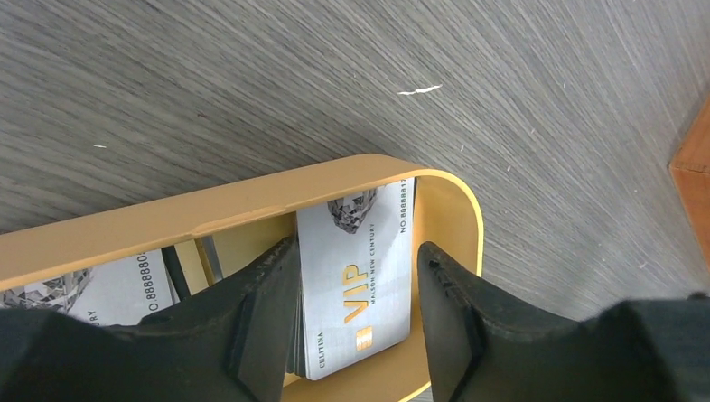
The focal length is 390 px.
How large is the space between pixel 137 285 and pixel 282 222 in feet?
0.169

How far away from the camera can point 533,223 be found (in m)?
0.254

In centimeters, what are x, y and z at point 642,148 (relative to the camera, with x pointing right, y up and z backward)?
(23.1, 4.2, -30.5)

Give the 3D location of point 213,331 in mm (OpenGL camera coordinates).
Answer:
(-23, -21, -64)

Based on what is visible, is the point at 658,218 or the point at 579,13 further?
the point at 658,218

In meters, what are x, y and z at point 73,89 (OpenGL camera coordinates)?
(-0.082, 0.032, -0.114)

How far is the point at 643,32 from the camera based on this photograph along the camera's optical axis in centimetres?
26.1

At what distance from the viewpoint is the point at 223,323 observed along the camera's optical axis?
69 mm

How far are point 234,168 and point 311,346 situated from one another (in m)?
0.078

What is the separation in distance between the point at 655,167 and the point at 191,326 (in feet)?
1.277

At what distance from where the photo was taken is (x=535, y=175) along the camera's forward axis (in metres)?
0.241

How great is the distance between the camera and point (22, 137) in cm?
11.1

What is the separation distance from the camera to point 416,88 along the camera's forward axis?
0.580 ft

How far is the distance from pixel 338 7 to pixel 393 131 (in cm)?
5.6

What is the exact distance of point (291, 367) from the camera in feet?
0.533

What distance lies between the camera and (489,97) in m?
0.201

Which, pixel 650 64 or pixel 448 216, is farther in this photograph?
pixel 650 64

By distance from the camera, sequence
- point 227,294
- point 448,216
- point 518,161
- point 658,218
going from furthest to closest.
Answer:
point 658,218, point 518,161, point 448,216, point 227,294

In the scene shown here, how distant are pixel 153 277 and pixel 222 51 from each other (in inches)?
3.03

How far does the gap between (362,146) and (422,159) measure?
3.6 centimetres

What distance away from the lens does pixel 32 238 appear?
0.103m

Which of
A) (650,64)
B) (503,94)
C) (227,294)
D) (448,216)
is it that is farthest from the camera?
(650,64)

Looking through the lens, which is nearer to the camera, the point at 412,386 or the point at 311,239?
the point at 311,239
